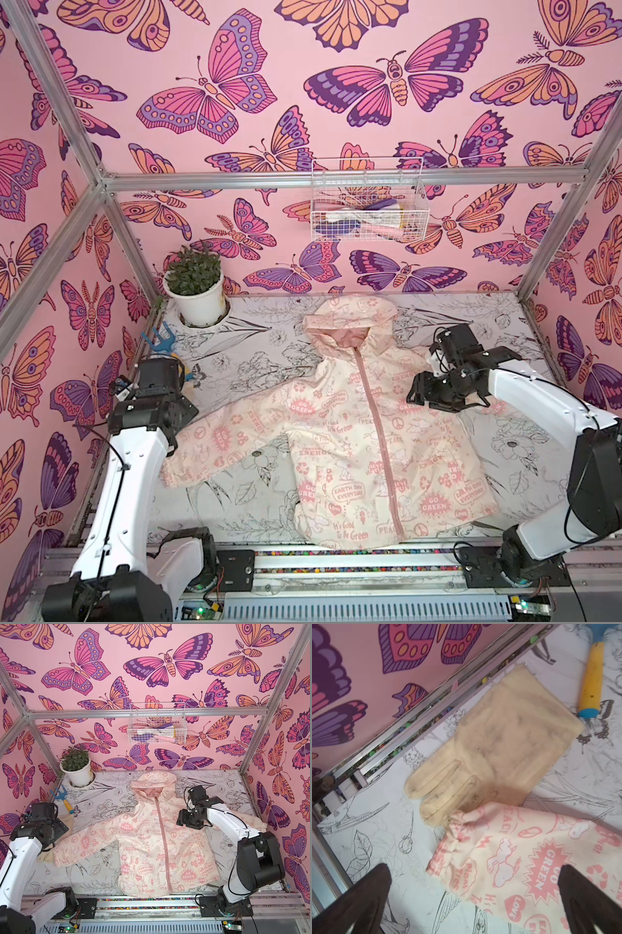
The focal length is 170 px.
Should the end effector go left or right so it's aligned with the jacket seen at (598, 852)?
A: right
B: left
Answer: A
How far is the jacket seen at (598, 852) beyond where the jaws currently end, along the gripper axis?
A: 17.1 centimeters
B: 9.4 centimeters
C: 56.5 centimeters
D: 31.1 centimeters
Answer: B
